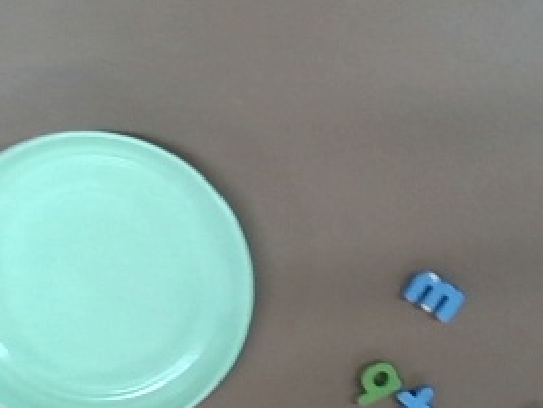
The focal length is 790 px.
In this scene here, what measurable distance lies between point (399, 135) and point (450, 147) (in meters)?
0.036

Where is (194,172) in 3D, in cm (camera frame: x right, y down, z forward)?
(-4.7, -1.8, 48.6)

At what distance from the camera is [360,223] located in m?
0.530

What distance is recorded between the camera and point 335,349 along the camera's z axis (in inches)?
21.32

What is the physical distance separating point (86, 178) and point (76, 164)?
1.1 centimetres

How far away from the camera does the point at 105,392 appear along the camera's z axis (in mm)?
522

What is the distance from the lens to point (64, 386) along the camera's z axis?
520 millimetres

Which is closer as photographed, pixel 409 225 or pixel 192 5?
pixel 192 5

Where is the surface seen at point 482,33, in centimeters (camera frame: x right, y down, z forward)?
(13.5, -10.7, 51.9)

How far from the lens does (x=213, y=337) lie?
20.42 inches

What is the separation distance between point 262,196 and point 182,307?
90 mm

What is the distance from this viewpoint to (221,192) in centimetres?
51.8

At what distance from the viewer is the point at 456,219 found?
536 millimetres

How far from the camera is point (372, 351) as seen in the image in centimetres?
54.5

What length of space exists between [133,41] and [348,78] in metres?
0.136

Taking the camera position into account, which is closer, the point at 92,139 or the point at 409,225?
the point at 92,139

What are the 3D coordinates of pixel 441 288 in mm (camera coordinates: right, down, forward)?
(116, 58, 536)

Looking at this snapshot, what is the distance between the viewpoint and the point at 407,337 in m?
0.546

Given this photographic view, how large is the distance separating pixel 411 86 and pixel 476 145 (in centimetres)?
5.9

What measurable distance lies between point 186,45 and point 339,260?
0.170 meters

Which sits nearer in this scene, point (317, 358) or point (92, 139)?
point (92, 139)
